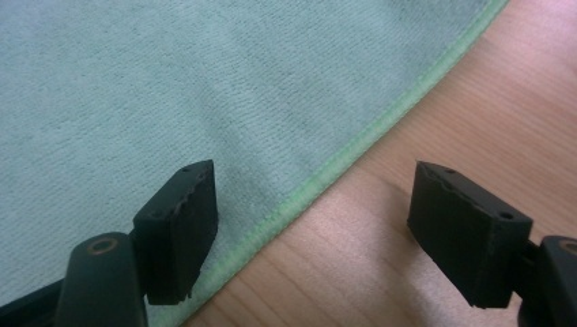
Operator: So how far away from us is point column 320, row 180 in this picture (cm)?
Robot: Roughly 11.2 cm.
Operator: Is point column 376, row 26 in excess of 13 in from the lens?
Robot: No.
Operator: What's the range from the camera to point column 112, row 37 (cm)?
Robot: Roughly 13.8 cm.
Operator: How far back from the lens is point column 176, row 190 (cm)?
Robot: Roughly 7.3 cm.
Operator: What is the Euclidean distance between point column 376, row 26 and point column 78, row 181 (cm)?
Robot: Roughly 14.5 cm.
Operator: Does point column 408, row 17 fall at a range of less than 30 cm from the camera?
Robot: Yes.
